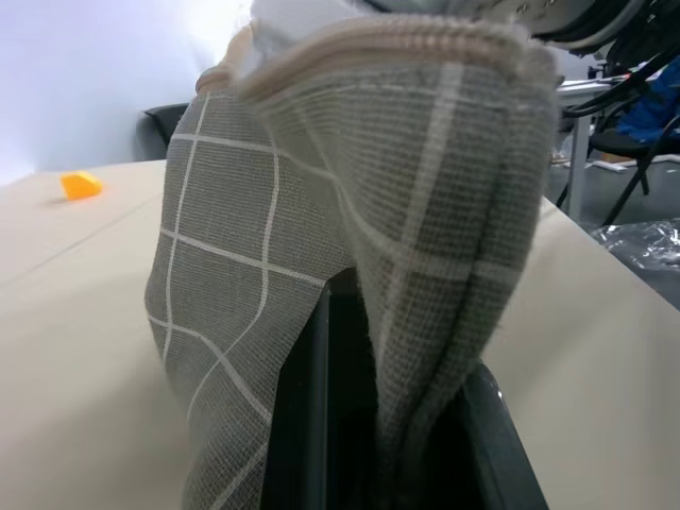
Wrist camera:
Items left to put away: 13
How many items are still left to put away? There are 13 items left to put away.
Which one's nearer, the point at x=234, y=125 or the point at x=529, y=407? the point at x=234, y=125
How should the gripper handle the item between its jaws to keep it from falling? Keep a firm, steady grip
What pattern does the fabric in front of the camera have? It has pale lines crossing in a checked pattern on a grey background.
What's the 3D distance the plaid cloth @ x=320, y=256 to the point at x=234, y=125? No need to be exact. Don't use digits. forty-seven millimetres
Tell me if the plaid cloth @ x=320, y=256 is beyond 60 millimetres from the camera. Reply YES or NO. YES
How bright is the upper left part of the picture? It is very bright and looks washed out.
